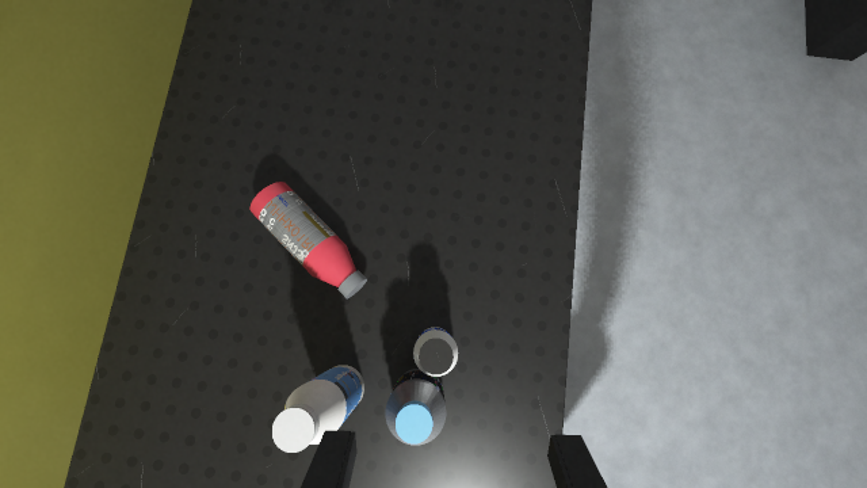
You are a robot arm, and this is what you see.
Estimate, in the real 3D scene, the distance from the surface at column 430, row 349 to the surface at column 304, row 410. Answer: 11.1 cm
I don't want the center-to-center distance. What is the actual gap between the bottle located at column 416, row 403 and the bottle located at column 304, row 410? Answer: 3.2 cm
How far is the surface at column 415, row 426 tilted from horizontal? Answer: 0°
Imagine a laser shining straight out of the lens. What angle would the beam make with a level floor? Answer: 80°
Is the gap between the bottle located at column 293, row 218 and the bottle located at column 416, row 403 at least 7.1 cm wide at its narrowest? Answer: yep
